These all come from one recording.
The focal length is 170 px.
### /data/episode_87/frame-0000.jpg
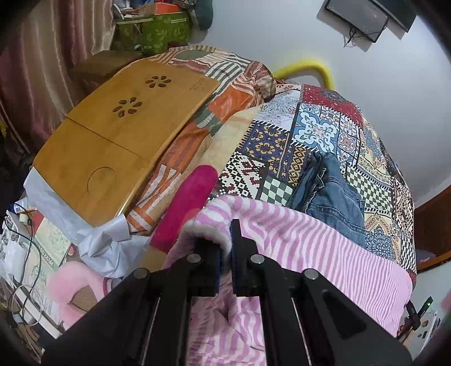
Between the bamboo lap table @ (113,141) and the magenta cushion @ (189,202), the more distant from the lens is the bamboo lap table.
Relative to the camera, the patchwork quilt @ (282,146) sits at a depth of 14.8 inches.
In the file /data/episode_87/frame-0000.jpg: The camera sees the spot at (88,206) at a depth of 9.7 inches.
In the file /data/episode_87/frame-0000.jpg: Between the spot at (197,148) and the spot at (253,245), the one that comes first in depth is the spot at (253,245).
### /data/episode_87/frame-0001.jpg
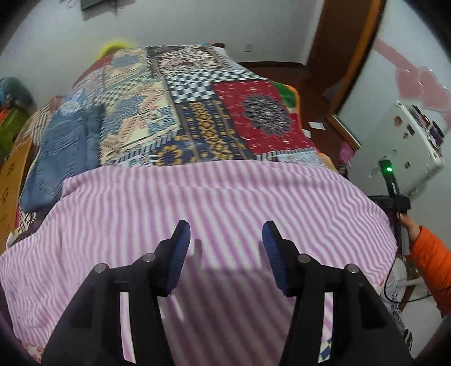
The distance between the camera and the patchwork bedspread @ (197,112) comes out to 11.6 inches.
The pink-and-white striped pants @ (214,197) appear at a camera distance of 7.9 inches.
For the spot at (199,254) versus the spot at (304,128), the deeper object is the spot at (304,128).
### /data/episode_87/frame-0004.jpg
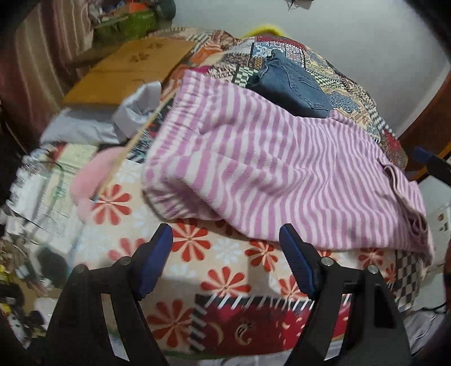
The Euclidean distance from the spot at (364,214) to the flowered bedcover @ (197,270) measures 7.8 inches.
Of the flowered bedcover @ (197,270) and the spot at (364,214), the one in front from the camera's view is the flowered bedcover @ (197,270).
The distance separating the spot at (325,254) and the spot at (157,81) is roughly 21.0 inches.
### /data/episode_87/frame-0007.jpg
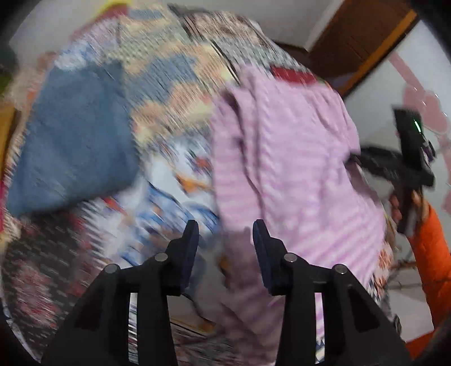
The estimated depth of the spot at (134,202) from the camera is 6.7 inches.
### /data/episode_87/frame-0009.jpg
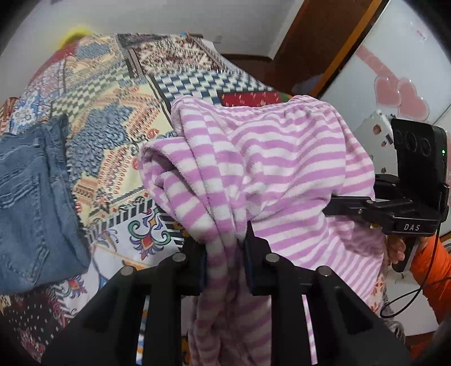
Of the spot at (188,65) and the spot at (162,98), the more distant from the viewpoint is the spot at (188,65).
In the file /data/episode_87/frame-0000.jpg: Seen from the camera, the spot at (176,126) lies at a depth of 14.5 inches.
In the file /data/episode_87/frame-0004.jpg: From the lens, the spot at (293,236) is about 3.7 inches away.
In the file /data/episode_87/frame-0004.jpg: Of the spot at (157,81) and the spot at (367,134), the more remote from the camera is the spot at (157,81).
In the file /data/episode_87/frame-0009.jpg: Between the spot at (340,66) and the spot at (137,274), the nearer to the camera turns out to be the spot at (137,274).
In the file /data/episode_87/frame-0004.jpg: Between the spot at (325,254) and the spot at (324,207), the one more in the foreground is the spot at (325,254).
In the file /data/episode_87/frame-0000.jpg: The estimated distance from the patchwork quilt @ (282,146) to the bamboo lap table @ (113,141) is 15.0 inches.
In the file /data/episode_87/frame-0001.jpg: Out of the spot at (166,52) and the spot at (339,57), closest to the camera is the spot at (166,52).
